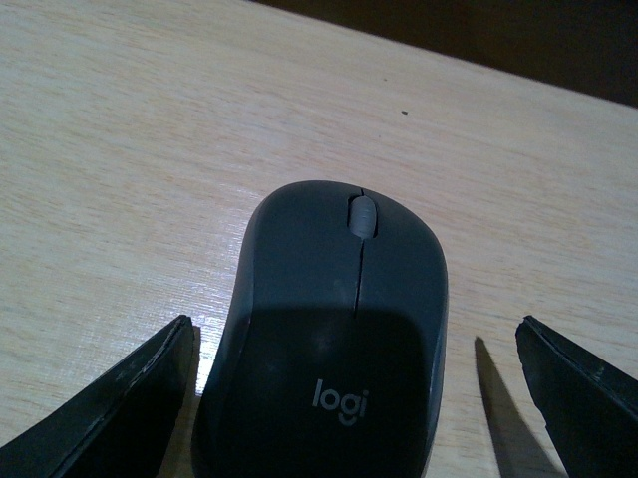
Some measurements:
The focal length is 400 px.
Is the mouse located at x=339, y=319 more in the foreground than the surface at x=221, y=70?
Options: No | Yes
Yes
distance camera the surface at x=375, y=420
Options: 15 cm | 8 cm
8 cm
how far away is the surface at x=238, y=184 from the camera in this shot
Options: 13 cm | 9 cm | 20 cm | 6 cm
13 cm
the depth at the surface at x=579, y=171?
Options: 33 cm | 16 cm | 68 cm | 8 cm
16 cm
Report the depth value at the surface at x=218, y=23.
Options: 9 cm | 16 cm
16 cm
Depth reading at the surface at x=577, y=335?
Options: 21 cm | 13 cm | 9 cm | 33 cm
13 cm
